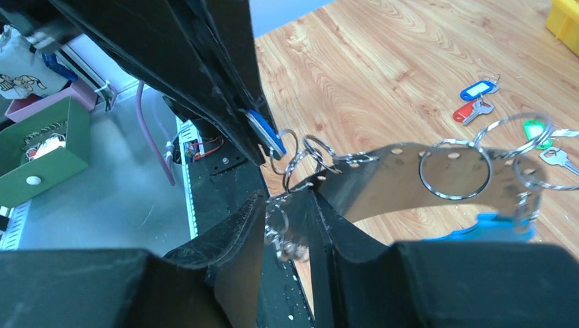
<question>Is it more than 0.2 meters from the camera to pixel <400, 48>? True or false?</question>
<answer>true</answer>
